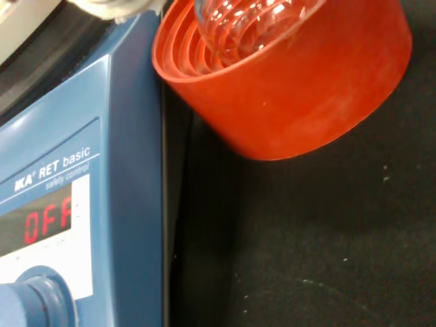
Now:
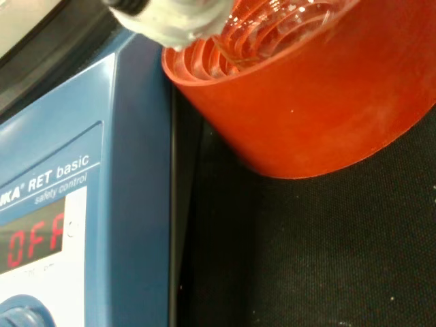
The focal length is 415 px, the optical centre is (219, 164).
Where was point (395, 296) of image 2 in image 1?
[348, 258]
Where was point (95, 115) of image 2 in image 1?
[93, 111]
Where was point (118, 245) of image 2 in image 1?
[119, 222]
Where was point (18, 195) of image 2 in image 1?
[30, 182]
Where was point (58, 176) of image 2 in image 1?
[64, 165]
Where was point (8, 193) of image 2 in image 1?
[21, 180]
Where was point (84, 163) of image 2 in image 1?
[86, 154]
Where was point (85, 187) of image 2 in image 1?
[88, 174]
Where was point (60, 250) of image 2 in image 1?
[69, 228]
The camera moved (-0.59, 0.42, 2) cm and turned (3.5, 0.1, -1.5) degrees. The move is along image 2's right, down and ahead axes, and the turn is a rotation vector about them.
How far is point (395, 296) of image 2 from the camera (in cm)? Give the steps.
Same point in image 1: (348, 258)
Lens distortion: small
Without the rotation = (348, 258) rotated by (-3.5, -0.1, 1.5) degrees = (346, 288)
Disparity in x = 346 - 395 = -49 px
Pixels from centre = 346 - 219 = 127 px
Depth = (focal length * move right - pixels from centre * move ahead) / disparity = (415 * (-0.59) - 127 * 2) / (-49) = (-244.85 - 254) / (-49) = -498.85 / (-49) = 10.2 cm
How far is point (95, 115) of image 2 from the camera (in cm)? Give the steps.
Same point in image 1: (93, 111)
Lens distortion: small
Without the rotation = (93, 111) rotated by (-3.5, -0.1, 1.5) degrees = (94, 133)
Disparity in y = 133 - 115 = 18 px
Pixels from centre = 133 - 164 = -31 px
Depth = (focal length * move down - pixels from centre * move ahead) / disparity = (415 * 0.42 - (-31) * 2) / 18 = (174.3 - (-62)) / 18 = 236.3 / 18 = 13.1 cm
